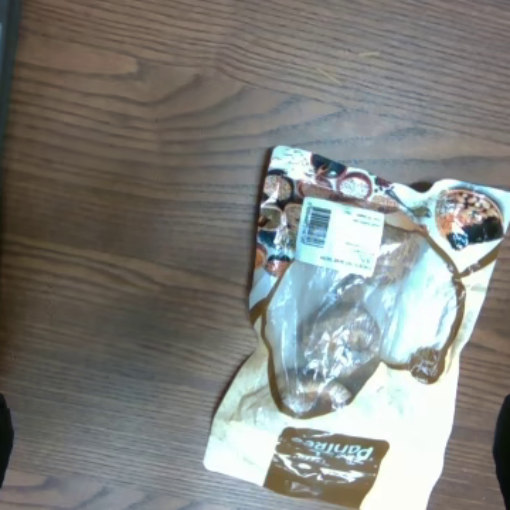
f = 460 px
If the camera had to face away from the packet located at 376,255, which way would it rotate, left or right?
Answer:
left
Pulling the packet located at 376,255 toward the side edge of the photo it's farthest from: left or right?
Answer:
left
